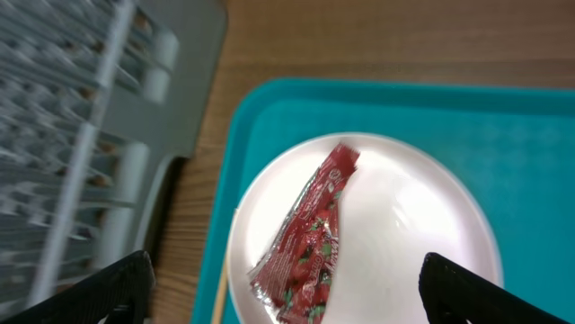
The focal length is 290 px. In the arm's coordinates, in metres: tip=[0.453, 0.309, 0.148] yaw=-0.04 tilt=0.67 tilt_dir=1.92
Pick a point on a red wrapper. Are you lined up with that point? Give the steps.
Red wrapper: at (292, 273)
Going straight down, the gripper lands at: (336, 238)
Error right in the picture: about -0.033 m
Error up in the picture: about -0.026 m
Picture right, in the arm's axes = (cos(yaw), sin(yaw)) = (cos(-0.04), sin(-0.04)) = (0.999, -0.040)
Picture up, in the arm's axes = (-sin(yaw), cos(yaw)) = (0.040, 0.999)
Move = error right * picture right + error up * picture up = -0.033 * (0.999, -0.040) + (-0.026) * (0.040, 0.999) = (-0.034, -0.025) m
New position = tip + move = (0.453, 0.309) + (-0.034, -0.025) = (0.419, 0.284) m
Length of the move = sqrt((-0.034)^2 + (-0.025)^2) = 0.042 m
Lined up (within 0.02 m)? 0.042 >= 0.02, so no
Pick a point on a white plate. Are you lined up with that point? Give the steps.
White plate: at (411, 215)
Going straight down, the gripper lands at: (336, 238)
Error right in the picture: about 0.054 m
Error up in the picture: about 0.017 m
Picture right, in the arm's axes = (cos(yaw), sin(yaw)) = (cos(-0.04), sin(-0.04)) = (0.999, -0.040)
Picture up, in the arm's axes = (-sin(yaw), cos(yaw)) = (0.040, 0.999)
Move = error right * picture right + error up * picture up = 0.054 * (0.999, -0.040) + 0.017 * (0.040, 0.999) = (0.055, 0.015) m
New position = tip + move = (0.453, 0.309) + (0.055, 0.015) = (0.508, 0.324) m
Length of the move = sqrt(0.055^2 + 0.015^2) = 0.057 m
Lined up (within 0.02 m)? 0.057 >= 0.02, so no
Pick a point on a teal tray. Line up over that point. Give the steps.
Teal tray: at (496, 131)
Going straight down, the gripper lands at: (336, 238)
Error right in the picture: about 0.118 m
Error up in the picture: about 0.078 m
Picture right, in the arm's axes = (cos(yaw), sin(yaw)) = (cos(-0.04), sin(-0.04)) = (0.999, -0.040)
Picture up, in the arm's axes = (-sin(yaw), cos(yaw)) = (0.040, 0.999)
Move = error right * picture right + error up * picture up = 0.118 * (0.999, -0.040) + 0.078 * (0.040, 0.999) = (0.121, 0.073) m
New position = tip + move = (0.453, 0.309) + (0.121, 0.073) = (0.574, 0.382) m
Length of the move = sqrt(0.121^2 + 0.073^2) = 0.141 m
Lined up already (within 0.02 m)? 0.141 >= 0.02, so no
